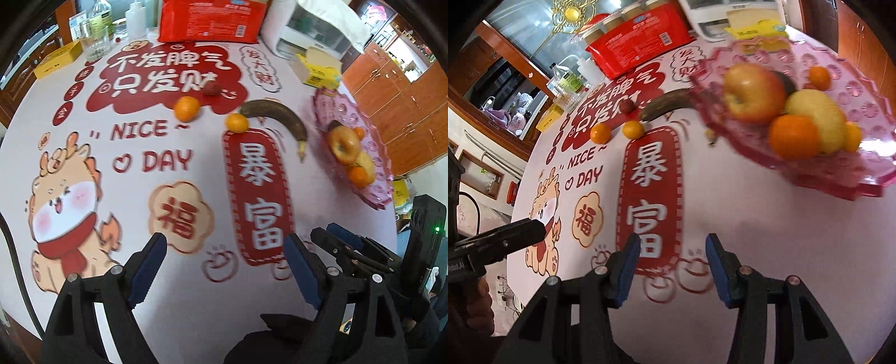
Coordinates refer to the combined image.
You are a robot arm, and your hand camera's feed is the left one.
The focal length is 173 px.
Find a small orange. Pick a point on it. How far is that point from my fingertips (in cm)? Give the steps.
Where the fingertips would meet: pixel (222, 234), depth ≈ 13.1 cm
Small orange: pixel (237, 122), depth ≈ 24.0 cm
Ahead = object depth - fingertip depth = 24.0 - 13.1 = 10.9 cm
Right of the fingertips ≈ 2.1 cm
Down from the fingertips ≈ -13.4 cm
Total distance = sqrt(ahead^2 + right^2 + down^2) = sqrt(10.9^2 + 2.1^2 + (-13.4)^2) = 17.4 cm
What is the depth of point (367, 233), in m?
0.27
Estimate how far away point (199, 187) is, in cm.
22.6
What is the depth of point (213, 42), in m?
0.35
